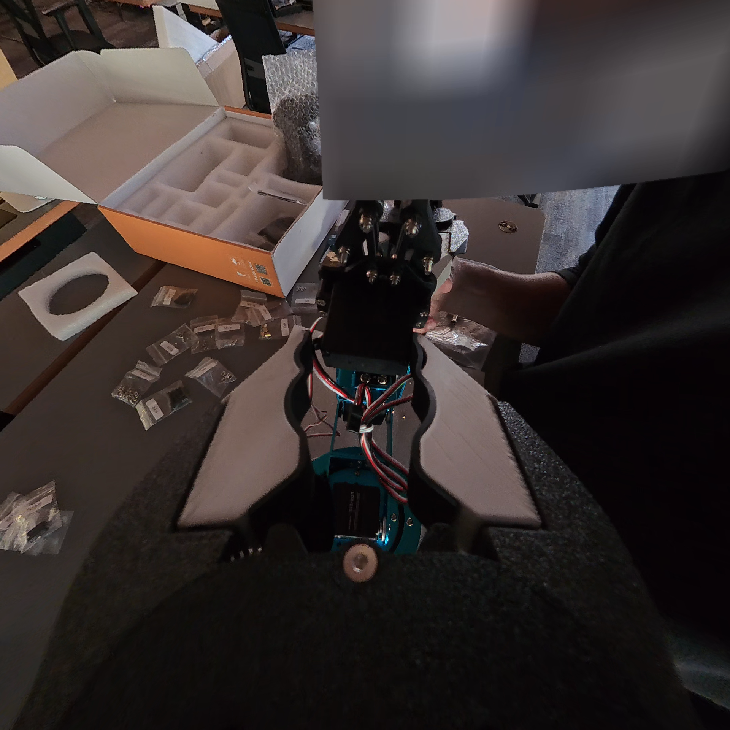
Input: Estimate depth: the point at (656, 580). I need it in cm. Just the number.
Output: 18.5
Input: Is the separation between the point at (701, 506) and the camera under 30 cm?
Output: yes
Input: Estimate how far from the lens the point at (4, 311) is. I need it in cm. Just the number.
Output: 45.9
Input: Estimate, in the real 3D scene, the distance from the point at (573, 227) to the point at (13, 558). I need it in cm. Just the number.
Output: 288.8
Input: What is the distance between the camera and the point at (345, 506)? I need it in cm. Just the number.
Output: 25.9
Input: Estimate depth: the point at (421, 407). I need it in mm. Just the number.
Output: 107
